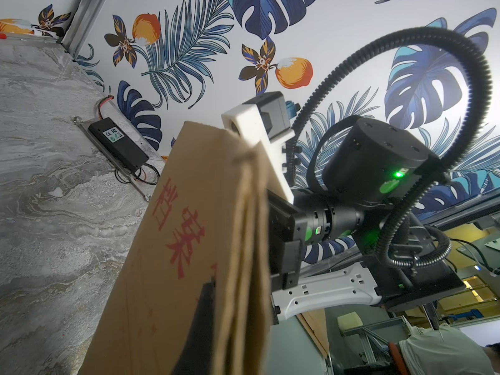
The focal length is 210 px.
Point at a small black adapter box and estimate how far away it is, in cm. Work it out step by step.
Pixel: (121, 146)
Edge pixels: (109, 152), (126, 135)
Size in the image = √((126 − 109)² + (152 − 135)²) = 24 px
Real size ≈ 6.2 cm
Depth = focal length × real size / size in the image = 210 × 6.2 / 24 = 54.2 cm
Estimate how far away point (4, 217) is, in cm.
30.2
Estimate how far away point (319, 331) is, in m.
0.801
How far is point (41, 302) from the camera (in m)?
0.286
